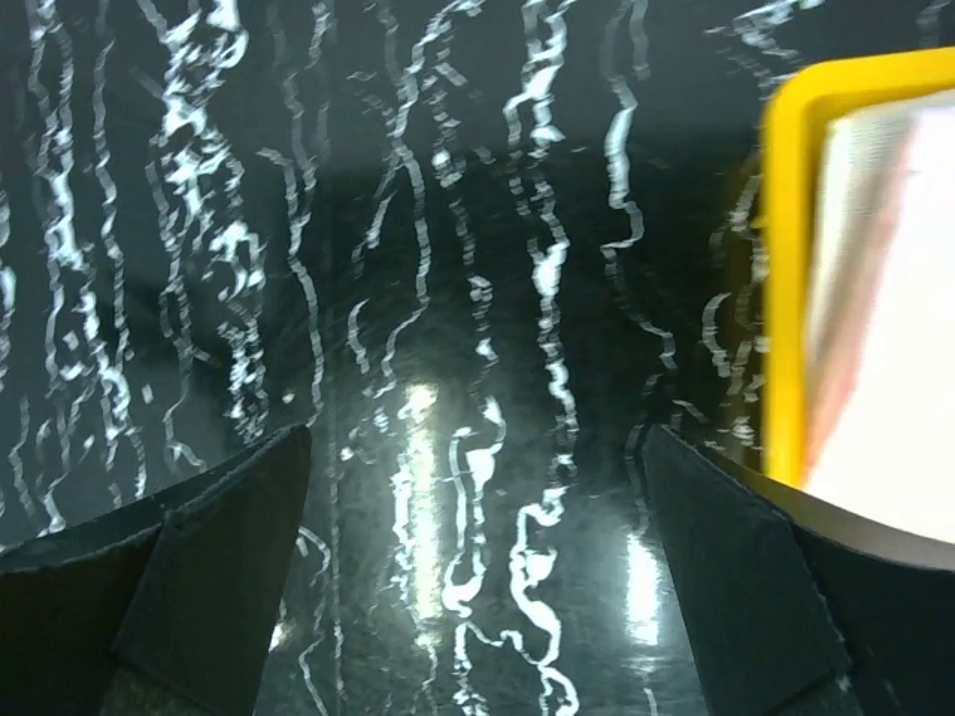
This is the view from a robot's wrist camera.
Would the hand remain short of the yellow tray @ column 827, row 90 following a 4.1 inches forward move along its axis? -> Yes.
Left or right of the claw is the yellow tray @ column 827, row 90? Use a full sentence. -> In the photo, the yellow tray @ column 827, row 90 is found to the right of the gripper.
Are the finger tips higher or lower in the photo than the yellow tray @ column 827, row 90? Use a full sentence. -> In the photo, the finger tips appear lower than the yellow tray @ column 827, row 90.
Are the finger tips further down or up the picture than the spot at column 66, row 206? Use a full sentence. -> The finger tips are further down in the picture.
